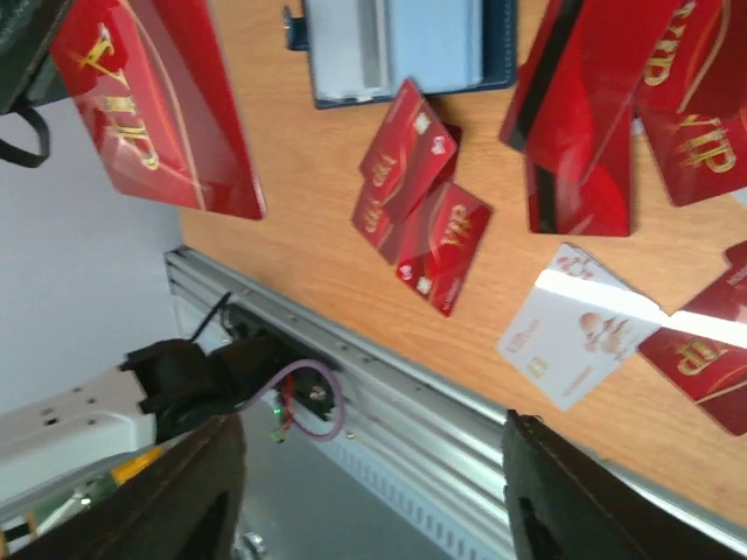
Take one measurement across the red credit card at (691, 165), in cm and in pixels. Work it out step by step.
Physical span ≈ 3.5 cm
Opposite edges: (691, 114), (691, 203)
Span in the image = 203 − 114 = 89 px
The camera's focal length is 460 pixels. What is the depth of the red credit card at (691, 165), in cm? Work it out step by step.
Distance = focal length × physical span / span in the image = 460 × 3.5 / 89 = 18.1 cm
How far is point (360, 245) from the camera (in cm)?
35.9
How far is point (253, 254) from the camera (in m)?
0.498
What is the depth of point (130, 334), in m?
0.713
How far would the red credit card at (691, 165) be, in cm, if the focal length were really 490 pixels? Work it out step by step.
Distance = focal length × physical span / span in the image = 490 × 3.5 / 89 = 19.3 cm
